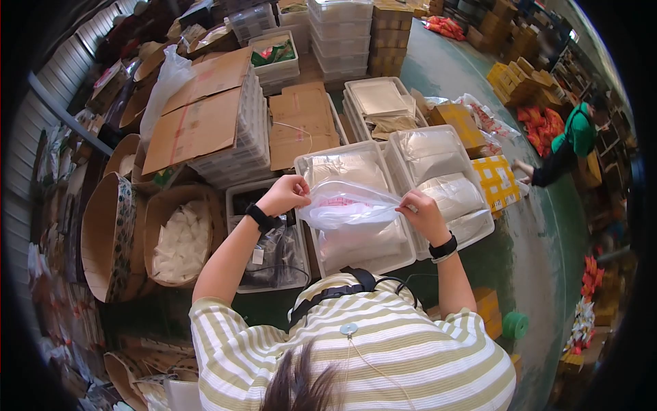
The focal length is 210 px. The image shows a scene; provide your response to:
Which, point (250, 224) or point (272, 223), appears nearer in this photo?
point (250, 224)

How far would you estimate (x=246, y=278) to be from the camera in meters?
0.885

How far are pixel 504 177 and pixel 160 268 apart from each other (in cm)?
211.0

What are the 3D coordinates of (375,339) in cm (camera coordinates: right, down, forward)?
(5.8, 15.1, 19.3)

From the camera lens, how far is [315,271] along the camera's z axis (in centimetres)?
111.3

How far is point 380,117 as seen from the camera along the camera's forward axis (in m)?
1.145

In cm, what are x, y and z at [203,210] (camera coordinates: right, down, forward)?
(-77.2, 4.7, 119.0)

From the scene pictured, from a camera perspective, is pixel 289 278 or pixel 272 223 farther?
pixel 289 278

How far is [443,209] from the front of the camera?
778mm

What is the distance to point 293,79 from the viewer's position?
153.4 centimetres

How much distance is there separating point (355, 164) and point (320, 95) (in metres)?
0.756

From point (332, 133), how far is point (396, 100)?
484mm

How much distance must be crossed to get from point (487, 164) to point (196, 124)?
1.471 metres

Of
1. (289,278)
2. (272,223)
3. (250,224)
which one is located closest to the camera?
(250,224)

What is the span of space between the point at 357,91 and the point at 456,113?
2.202 feet

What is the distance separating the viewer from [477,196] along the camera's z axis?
78.5 centimetres

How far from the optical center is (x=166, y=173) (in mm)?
897

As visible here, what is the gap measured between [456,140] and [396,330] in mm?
1022

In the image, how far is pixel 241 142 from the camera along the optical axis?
2.795ft

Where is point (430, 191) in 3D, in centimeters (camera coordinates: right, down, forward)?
(45.6, -5.0, 81.7)

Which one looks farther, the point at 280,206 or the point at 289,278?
the point at 289,278

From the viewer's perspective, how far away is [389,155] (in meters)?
0.989

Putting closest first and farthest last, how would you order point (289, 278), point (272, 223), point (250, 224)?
point (250, 224) < point (272, 223) < point (289, 278)
